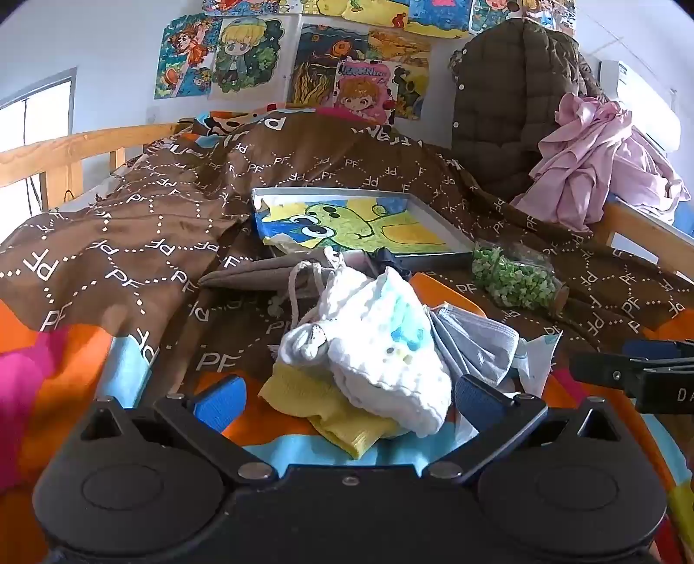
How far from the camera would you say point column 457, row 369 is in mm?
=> 240 mm
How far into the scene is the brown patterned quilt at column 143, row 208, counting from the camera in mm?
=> 338 mm
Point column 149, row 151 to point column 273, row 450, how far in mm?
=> 800 mm
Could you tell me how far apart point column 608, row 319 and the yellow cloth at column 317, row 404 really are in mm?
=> 413 mm
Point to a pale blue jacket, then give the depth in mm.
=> can't see any pale blue jacket
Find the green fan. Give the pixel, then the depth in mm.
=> not in view
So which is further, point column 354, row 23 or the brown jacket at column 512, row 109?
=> point column 354, row 23
